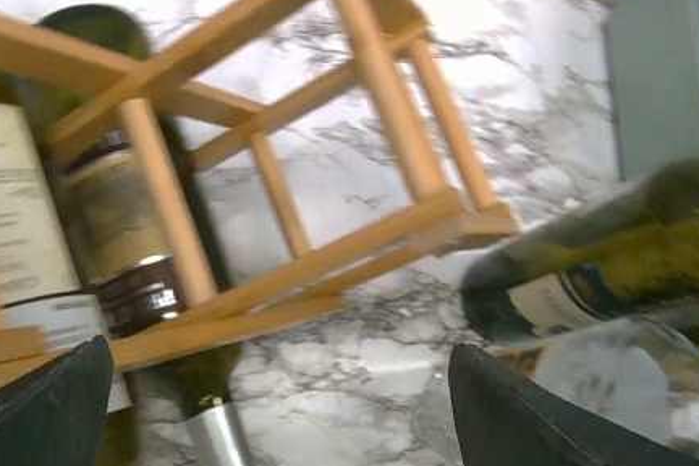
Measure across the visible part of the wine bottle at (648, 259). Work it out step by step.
Real size ≈ 6.5 cm
Opposite edges: (631, 184), (659, 305)
Size in pixels = √((659 − 631)² + (305 − 184)²) = 124 px
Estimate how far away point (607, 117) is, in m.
0.57
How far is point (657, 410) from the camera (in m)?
0.26
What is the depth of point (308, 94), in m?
0.35
